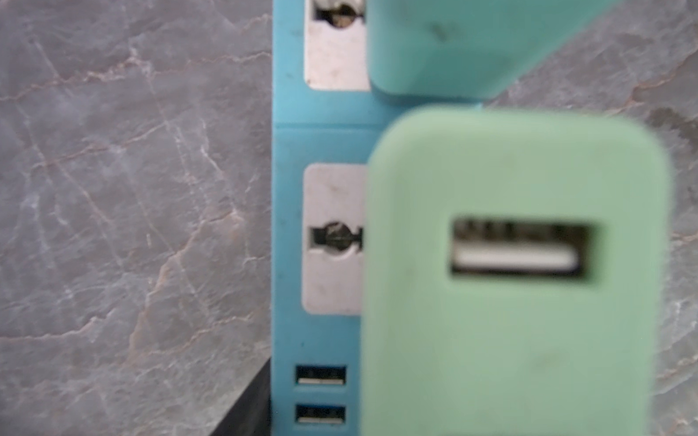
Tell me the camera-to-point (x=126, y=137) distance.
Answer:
10.4 cm.
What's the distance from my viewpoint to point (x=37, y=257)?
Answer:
11.1 cm.
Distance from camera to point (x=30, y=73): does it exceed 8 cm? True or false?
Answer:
True.
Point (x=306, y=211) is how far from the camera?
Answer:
7.0 cm.
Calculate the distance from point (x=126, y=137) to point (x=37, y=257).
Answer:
5.1 cm.
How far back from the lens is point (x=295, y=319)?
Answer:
7.4 cm.
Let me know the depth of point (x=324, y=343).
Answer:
7.4 cm.
